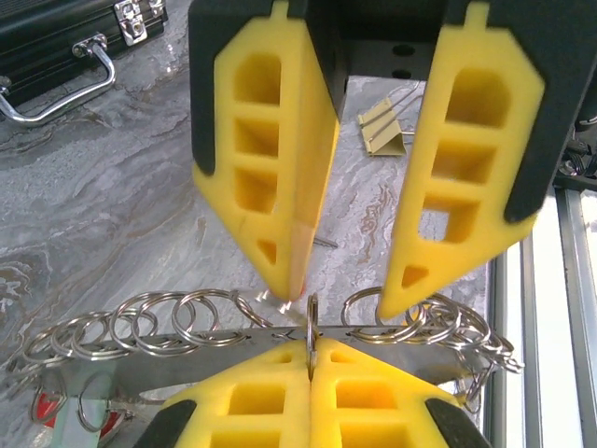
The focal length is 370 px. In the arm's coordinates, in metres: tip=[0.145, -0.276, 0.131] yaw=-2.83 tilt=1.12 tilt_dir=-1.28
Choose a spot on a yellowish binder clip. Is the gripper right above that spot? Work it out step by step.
Yellowish binder clip: pixel (382, 133)
Where the gripper would land: (300, 438)
Offset right in the picture ≈ 0.066 m
Offset up in the picture ≈ 0.219 m
Picture right, in the arm's axes = (cos(yaw), sin(yaw)) = (cos(-2.83), sin(-2.83)) = (-0.952, -0.307)
Picture up, in the arm's axes = (-sin(yaw), cos(yaw)) = (0.307, -0.952)
Move = offset right * picture right + offset up * picture up = 0.066 * (-0.952, -0.307) + 0.219 * (0.307, -0.952) = (0.004, -0.229) m
Target = tip + move = (0.145, -0.276) + (0.004, -0.229) = (0.149, -0.505) m
Distance to move = sqrt(0.004^2 + (-0.229)^2) = 0.229 m
Lined up (within 0.02 m)? 0.229 >= 0.02, so no
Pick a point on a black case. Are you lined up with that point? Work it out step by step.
Black case: pixel (40, 30)
Where the gripper would land: (300, 438)
Offset right in the picture ≈ -0.226 m
Offset up in the picture ≈ 0.290 m
Picture right, in the arm's axes = (cos(yaw), sin(yaw)) = (cos(-2.83), sin(-2.83)) = (-0.952, -0.307)
Picture up, in the arm's axes = (-sin(yaw), cos(yaw)) = (0.307, -0.952)
Move = offset right * picture right + offset up * picture up = -0.226 * (-0.952, -0.307) + 0.290 * (0.307, -0.952) = (0.304, -0.207) m
Target = tip + move = (0.145, -0.276) + (0.304, -0.207) = (0.449, -0.483) m
Distance to move = sqrt(0.304^2 + (-0.207)^2) = 0.368 m
Lined up (within 0.02 m)? 0.368 >= 0.02, so no
